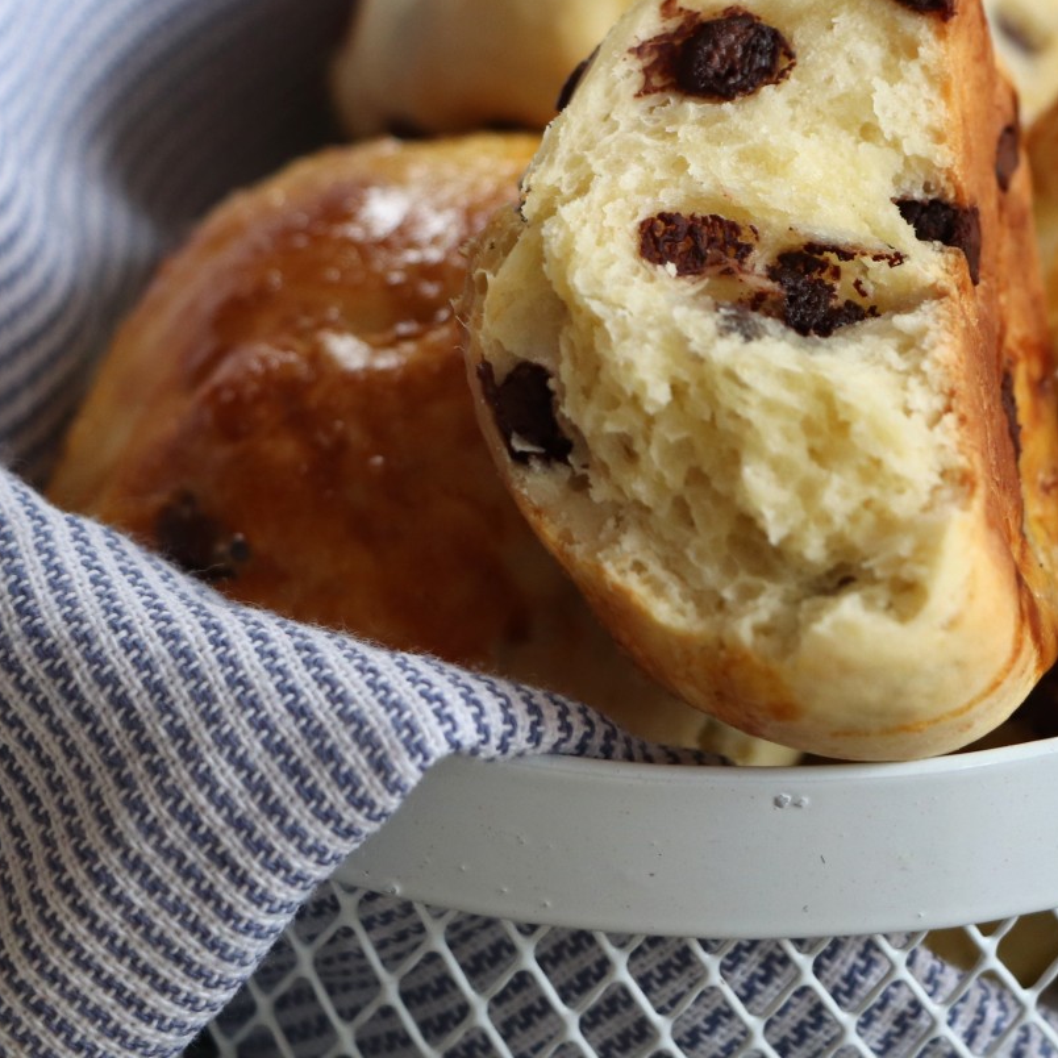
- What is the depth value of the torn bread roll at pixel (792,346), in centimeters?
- I'd say 31.3 centimeters.
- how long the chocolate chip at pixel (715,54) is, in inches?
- close to 0.6 inches
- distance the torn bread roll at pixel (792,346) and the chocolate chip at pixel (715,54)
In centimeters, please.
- Close to 3.1 centimeters.
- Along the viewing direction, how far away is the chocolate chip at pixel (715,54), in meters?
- About 0.328 meters from the camera.
